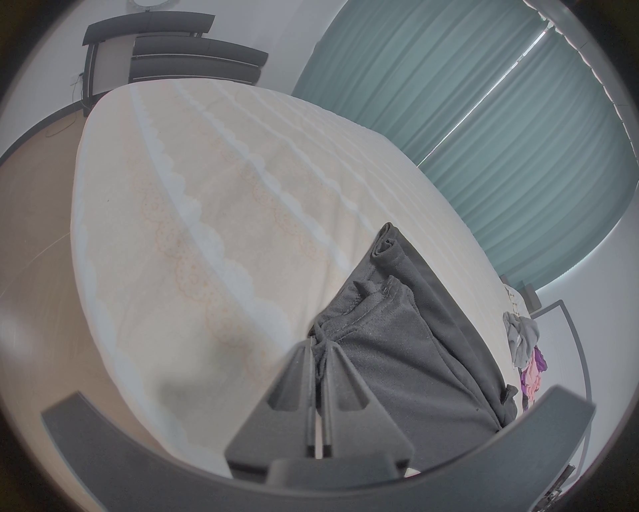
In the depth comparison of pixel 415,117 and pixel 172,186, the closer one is pixel 172,186.
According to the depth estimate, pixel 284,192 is 151 mm from the camera.
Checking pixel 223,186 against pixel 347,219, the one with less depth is pixel 223,186.
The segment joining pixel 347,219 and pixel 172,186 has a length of 158 mm.
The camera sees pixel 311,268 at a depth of 123 mm.
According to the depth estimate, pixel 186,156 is 112 mm from the camera.
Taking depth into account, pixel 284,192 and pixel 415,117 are 1664 mm apart.
